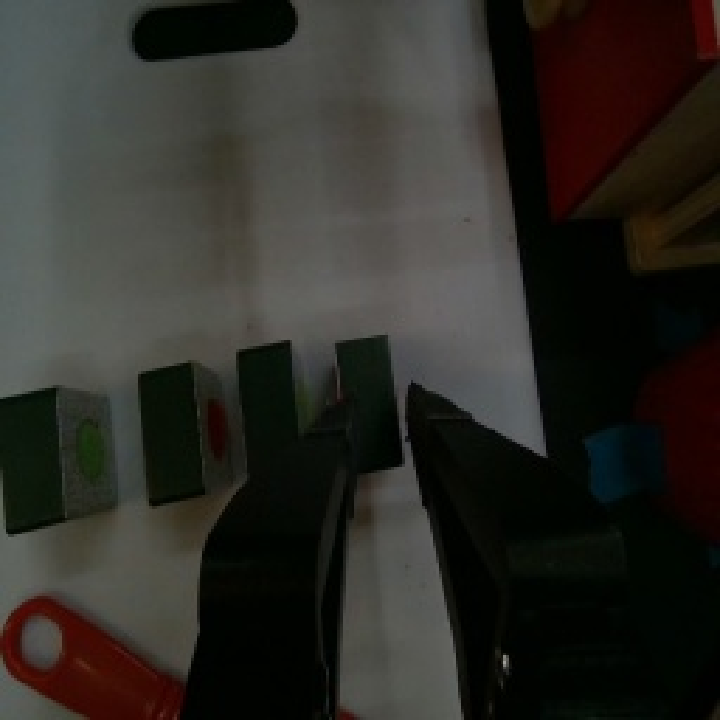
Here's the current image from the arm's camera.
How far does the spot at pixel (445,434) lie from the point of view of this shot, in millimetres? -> roughly 106 millimetres
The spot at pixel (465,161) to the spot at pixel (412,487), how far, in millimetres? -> roughly 112 millimetres
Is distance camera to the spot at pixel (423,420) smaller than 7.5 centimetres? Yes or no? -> no
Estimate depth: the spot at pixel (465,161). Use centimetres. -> roughly 20.0 centimetres
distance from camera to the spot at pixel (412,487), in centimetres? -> roughly 18.2 centimetres
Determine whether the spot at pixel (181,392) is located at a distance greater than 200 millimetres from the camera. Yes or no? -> no
